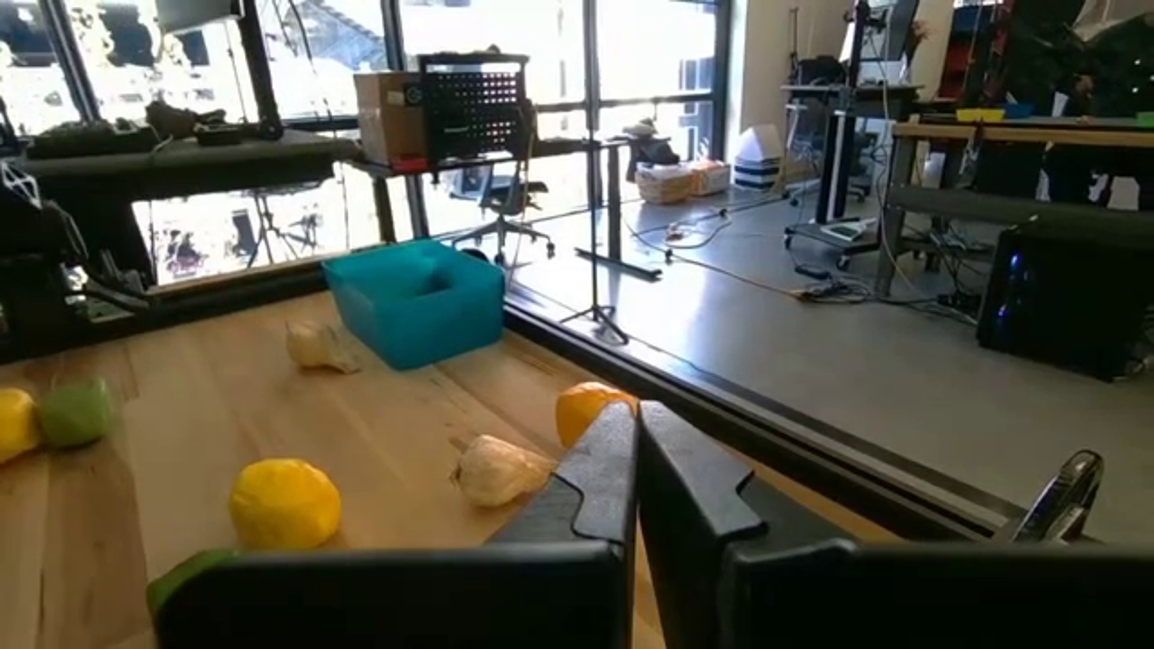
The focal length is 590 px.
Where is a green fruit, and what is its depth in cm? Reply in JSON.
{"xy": [78, 404], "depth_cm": 41.2}
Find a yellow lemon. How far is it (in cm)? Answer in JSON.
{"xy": [285, 496], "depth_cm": 30.0}
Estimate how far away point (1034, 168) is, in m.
2.56
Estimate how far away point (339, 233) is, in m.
3.20
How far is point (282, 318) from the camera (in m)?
0.64
